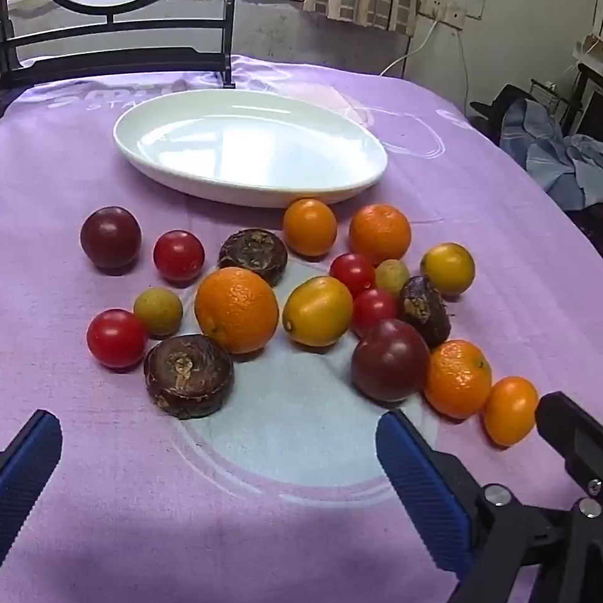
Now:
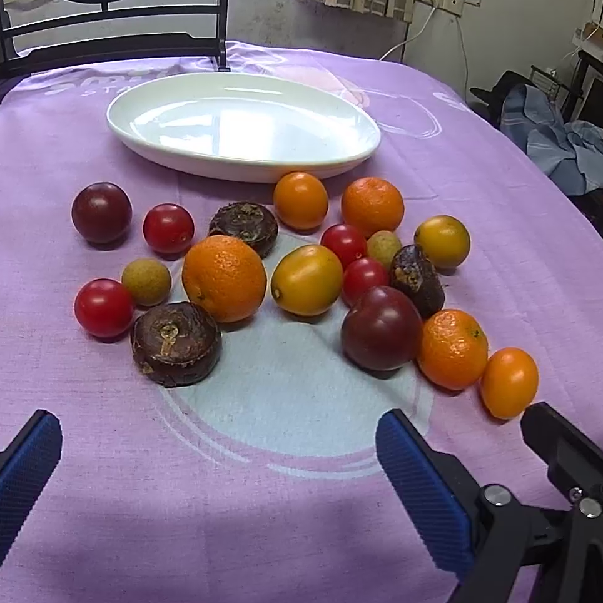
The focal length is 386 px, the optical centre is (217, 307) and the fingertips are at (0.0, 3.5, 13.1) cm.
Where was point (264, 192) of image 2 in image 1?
[273, 217]
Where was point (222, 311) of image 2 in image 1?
[236, 344]
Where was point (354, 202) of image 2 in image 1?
[363, 230]
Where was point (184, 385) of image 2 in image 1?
[198, 417]
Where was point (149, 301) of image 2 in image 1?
[162, 331]
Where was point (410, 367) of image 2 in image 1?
[416, 397]
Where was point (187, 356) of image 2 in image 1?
[202, 390]
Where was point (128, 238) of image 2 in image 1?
[138, 263]
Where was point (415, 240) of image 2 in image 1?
[422, 268]
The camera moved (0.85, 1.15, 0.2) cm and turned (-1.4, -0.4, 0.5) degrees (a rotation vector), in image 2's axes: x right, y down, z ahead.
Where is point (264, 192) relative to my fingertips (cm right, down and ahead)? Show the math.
In image 1: (273, 217)
Lens distortion: too large to triangulate
Estimated depth ≈ 28.5 cm
Right of the camera ≈ 3.6 cm
Down from the camera ≈ -8.8 cm
From the fingertips = (right, down, depth) - fingertips = (3.6, -8.8, 28.5) - (0.0, 3.5, 13.1) = (3.6, -12.3, 15.4) cm
Between the fingers? no
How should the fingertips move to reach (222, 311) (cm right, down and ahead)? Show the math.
In image 1: (236, 344)
Lens distortion: small
Corrected for the turn = (236, 344) rotated by (1.4, 0.4, -0.5) degrees = (239, 334)
Shift in y = 334 - 311 = 23 px
Pixels from centre = 334 - 307 = 27 px
Depth = (focal length · move down - pixels from centre · move ahead) / shift = (386 · 1.15 - 27 · 0.2) / 23 = (443.9 - 5.4) / 23 = 438.5 / 23 = 19.1 cm
Right of the camera = (x - centre x) · depth / focal length = (222 - 217) · 19.1 / 386 = 0.2 cm
Down from the camera = (y - centre y) · depth / focal length = (311 - 307) · 19.1 / 386 = 0.2 cm
From the fingertips = (right, down, depth) - fingertips = (0.2, 0.2, 19.1) - (0.0, 3.5, 13.1) = (0.2, -3.3, 6.0) cm
Between the fingers? no
